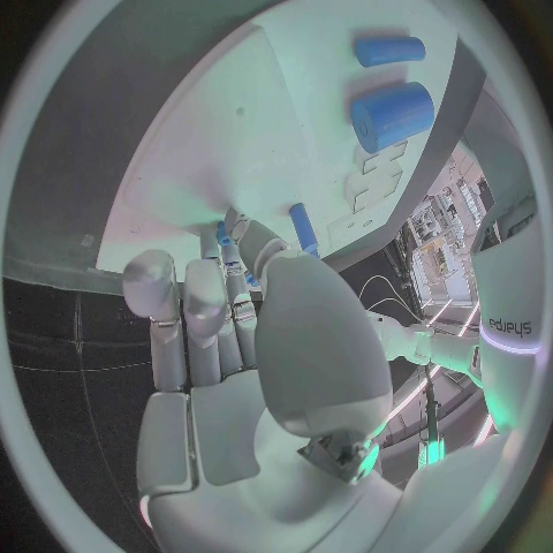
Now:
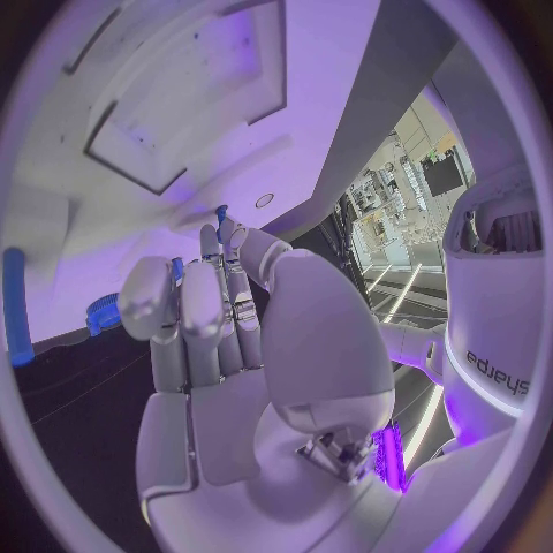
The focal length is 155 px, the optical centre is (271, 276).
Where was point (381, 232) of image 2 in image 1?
[442, 262]
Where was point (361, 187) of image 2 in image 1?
[420, 213]
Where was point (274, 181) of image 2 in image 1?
[373, 214]
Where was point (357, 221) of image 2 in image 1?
[417, 250]
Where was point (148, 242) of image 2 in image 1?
[316, 235]
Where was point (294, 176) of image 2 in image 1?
[381, 212]
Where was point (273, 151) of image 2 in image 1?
[378, 201]
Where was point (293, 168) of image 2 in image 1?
[382, 208]
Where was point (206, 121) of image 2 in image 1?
[374, 197]
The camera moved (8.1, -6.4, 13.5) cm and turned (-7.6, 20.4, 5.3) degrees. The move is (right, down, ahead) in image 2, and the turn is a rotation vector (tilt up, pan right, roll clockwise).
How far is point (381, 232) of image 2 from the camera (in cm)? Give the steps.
Same point in image 1: (442, 262)
Lens distortion: too large to triangulate
Depth: about 283.0 cm
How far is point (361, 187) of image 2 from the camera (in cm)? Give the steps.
Same point in image 1: (420, 213)
Lens distortion: too large to triangulate
Depth: about 299.1 cm
